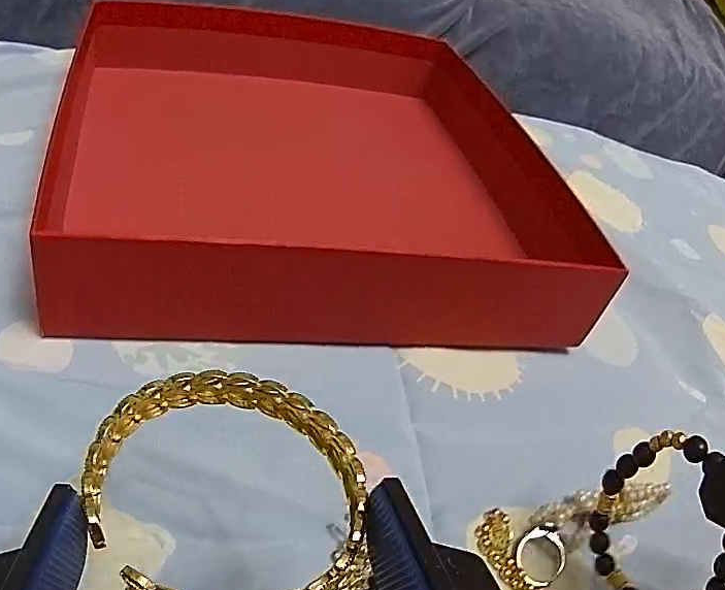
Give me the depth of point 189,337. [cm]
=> about 22.9cm
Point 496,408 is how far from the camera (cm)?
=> about 25.6cm
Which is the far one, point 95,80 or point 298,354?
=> point 95,80
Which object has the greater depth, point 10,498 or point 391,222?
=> point 391,222
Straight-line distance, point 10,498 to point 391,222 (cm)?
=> about 22.5cm
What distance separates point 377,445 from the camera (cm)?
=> about 22.5cm
